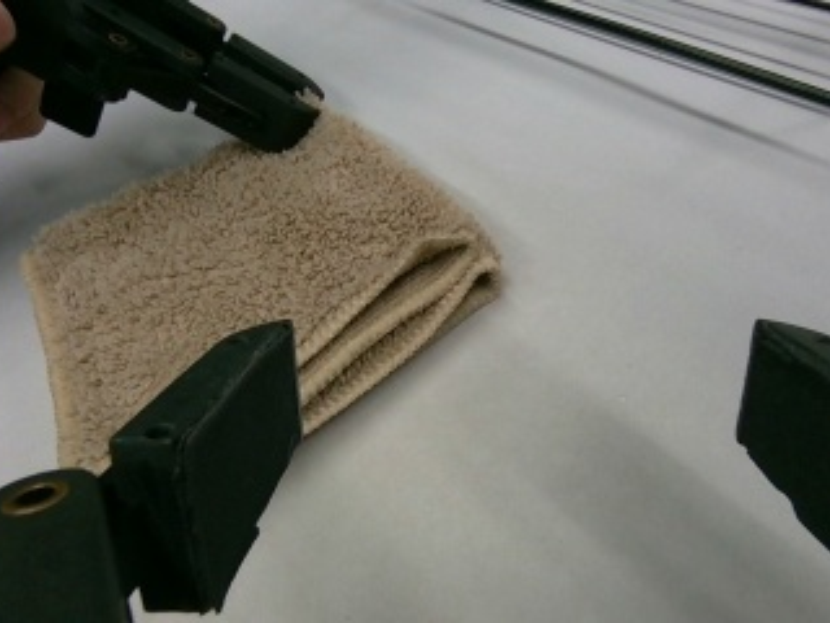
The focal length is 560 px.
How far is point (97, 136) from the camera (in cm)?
27.1
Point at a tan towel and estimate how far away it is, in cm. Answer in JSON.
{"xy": [309, 234], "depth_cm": 18.8}
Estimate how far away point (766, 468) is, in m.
0.090
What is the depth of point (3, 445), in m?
0.180
